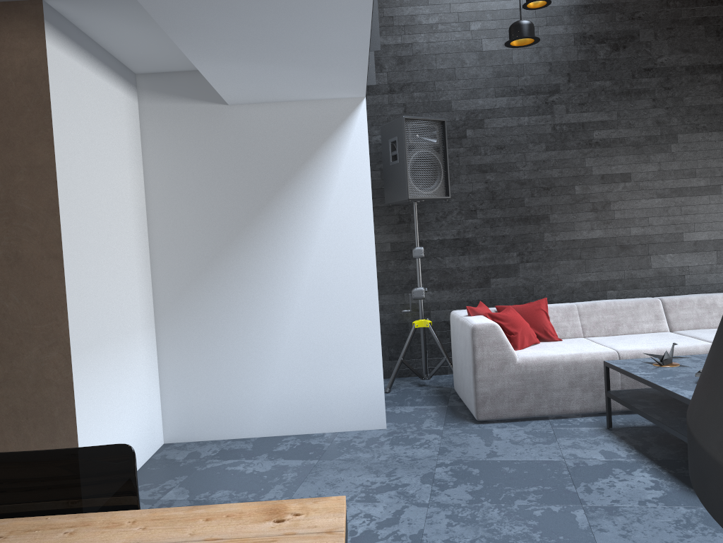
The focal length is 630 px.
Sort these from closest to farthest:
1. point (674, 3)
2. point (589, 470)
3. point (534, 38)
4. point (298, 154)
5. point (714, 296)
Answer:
1. point (589, 470)
2. point (534, 38)
3. point (298, 154)
4. point (714, 296)
5. point (674, 3)

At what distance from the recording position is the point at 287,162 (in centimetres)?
420

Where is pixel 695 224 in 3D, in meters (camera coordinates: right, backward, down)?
(3.13, -5.87, -0.43)

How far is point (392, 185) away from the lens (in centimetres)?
535

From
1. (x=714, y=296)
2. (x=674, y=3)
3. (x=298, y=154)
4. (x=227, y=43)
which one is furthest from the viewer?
(x=674, y=3)

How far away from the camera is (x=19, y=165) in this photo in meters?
2.94

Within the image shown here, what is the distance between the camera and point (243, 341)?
4.23 m

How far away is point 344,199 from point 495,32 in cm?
269

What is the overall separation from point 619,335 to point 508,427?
138cm

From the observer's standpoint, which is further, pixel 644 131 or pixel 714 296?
pixel 644 131

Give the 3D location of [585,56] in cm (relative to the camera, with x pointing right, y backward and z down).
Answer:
(208, -580, -198)

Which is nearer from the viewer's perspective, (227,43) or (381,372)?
(227,43)

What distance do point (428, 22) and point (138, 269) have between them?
3545 millimetres

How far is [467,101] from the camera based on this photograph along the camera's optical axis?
5.80 metres

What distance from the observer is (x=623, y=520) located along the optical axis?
269cm

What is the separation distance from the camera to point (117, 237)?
3658 millimetres

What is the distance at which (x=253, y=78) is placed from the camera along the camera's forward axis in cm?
359

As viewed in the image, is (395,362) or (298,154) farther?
(395,362)

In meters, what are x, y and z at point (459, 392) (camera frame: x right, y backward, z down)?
(0.76, -4.84, 0.95)

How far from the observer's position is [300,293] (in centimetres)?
423

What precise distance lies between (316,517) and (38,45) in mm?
2701

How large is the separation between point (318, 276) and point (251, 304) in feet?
1.61

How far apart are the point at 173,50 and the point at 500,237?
132 inches
